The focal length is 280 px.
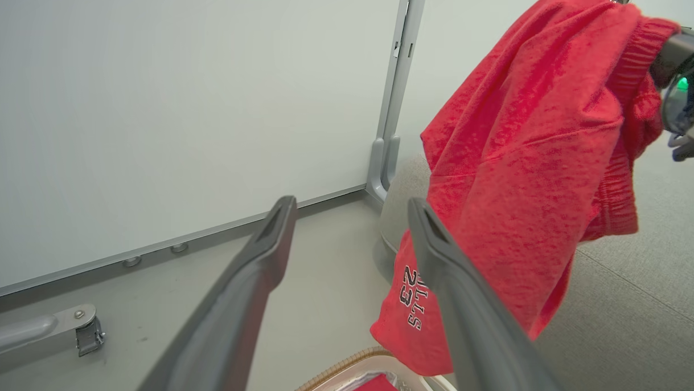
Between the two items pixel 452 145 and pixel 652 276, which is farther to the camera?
pixel 652 276

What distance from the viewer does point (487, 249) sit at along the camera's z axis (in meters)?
0.183

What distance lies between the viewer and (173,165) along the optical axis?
0.533m

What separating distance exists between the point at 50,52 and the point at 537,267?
612 mm

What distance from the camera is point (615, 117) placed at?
5.30 inches

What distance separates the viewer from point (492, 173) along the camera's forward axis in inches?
6.97

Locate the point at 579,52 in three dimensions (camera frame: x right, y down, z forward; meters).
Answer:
(0.127, -0.078, 0.145)

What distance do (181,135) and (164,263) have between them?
0.332 metres

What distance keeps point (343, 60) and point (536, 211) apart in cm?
58.3

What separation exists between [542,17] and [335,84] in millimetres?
539

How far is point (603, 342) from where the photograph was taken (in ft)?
1.119

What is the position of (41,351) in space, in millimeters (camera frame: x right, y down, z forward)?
(-534, 273, 444)

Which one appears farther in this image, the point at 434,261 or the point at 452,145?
the point at 452,145

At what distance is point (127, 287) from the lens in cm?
58.7

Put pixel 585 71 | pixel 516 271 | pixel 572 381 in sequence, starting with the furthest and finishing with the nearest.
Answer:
pixel 572 381, pixel 516 271, pixel 585 71

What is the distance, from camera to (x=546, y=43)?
15.4 centimetres

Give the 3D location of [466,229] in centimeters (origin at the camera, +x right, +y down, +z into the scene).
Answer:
(8.3, 2.4, 19.2)

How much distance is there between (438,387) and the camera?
37.4cm

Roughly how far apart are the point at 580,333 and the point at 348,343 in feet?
1.245

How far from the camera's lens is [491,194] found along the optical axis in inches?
7.02

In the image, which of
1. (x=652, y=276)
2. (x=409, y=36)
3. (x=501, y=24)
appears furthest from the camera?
(x=501, y=24)

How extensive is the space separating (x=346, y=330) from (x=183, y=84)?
56.3 centimetres

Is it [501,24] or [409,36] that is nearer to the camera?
[409,36]
